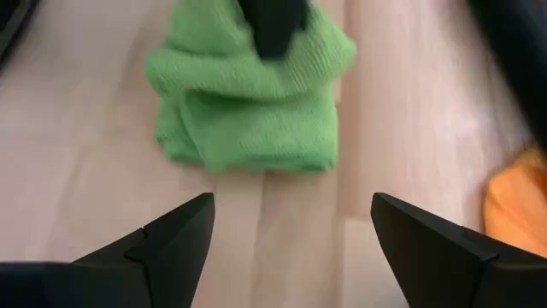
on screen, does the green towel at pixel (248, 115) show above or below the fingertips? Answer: above
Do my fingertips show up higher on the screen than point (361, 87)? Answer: no
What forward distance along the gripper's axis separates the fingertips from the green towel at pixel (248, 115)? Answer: approx. 3.4 centimeters
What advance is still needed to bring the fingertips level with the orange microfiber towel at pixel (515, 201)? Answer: approx. 6.7 centimeters
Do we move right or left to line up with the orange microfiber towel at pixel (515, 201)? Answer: right
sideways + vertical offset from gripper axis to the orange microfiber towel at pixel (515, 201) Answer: right by 15.3 centimeters and down by 3.8 centimeters
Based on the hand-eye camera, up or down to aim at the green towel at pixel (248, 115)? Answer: up
